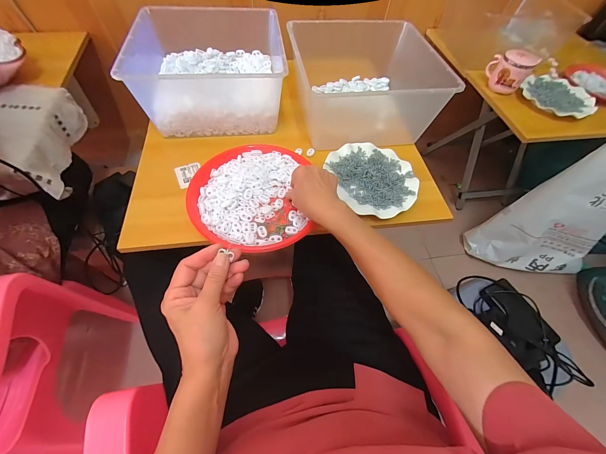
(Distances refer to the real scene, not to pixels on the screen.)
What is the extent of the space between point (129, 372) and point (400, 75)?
1.096 metres

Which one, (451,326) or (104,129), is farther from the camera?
(104,129)

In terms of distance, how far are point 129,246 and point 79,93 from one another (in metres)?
0.755

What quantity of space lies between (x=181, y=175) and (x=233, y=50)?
0.366 metres

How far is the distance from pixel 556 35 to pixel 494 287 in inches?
31.91

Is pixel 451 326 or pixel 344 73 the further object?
pixel 344 73

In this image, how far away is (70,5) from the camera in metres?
0.685

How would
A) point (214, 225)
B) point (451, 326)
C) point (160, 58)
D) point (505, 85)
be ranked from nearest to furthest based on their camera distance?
point (451, 326)
point (214, 225)
point (160, 58)
point (505, 85)

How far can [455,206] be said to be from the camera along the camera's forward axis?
42.21 inches

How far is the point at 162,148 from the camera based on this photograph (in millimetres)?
550

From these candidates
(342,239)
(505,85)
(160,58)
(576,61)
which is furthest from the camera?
(576,61)

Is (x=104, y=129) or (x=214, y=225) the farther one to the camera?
(x=104, y=129)

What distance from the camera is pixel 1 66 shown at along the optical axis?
543mm

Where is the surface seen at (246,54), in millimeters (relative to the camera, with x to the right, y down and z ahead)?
(-138, -426, 640)

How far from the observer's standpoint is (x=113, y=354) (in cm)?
77.0

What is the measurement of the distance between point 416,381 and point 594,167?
0.705 meters

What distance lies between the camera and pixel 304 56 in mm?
625

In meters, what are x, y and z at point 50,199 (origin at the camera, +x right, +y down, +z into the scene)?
(-0.527, -0.058, 0.542)

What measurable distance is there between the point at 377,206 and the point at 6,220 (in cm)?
72.0

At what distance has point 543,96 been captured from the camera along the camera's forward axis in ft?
2.217

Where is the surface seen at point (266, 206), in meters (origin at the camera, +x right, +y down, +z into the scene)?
(-0.066, -0.037, 0.472)

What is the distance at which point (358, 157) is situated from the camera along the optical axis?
0.535 m

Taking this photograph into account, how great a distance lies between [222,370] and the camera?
25.9 centimetres
